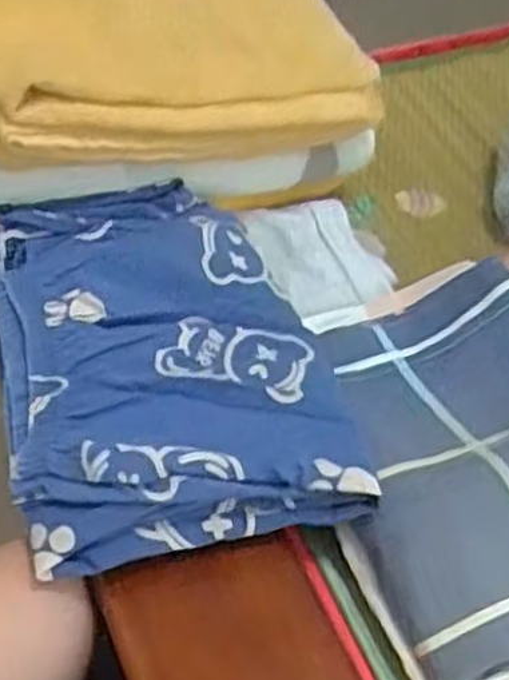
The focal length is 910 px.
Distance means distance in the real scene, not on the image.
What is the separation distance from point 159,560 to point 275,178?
338mm

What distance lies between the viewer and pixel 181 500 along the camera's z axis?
50.2cm

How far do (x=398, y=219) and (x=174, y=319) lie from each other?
0.292 meters

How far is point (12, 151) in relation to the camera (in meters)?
0.574

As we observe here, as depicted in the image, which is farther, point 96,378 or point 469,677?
point 96,378

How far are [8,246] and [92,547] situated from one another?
0.738 ft

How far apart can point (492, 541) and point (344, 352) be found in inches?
6.74

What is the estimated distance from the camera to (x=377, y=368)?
0.634 metres

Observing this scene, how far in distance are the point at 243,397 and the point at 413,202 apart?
35.0 cm

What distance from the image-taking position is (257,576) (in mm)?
511

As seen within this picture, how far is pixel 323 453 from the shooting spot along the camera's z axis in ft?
1.749

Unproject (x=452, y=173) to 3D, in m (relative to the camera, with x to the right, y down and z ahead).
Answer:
(0.229, -0.194, 1.112)

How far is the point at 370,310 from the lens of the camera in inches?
26.87

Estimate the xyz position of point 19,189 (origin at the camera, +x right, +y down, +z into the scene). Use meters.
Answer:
(-0.159, -0.102, 0.610)

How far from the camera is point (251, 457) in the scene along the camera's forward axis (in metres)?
0.520

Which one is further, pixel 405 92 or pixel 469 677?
pixel 405 92

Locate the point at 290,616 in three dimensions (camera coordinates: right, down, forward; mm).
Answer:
(20, 152, 501)

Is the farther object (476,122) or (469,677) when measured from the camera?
(476,122)

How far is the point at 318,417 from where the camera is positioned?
55.5 cm

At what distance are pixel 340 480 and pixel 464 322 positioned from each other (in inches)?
7.55

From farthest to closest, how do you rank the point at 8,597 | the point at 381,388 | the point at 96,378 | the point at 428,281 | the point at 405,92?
the point at 405,92, the point at 428,281, the point at 381,388, the point at 96,378, the point at 8,597

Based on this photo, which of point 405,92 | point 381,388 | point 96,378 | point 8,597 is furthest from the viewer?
point 405,92

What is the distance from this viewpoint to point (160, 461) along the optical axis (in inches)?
19.52
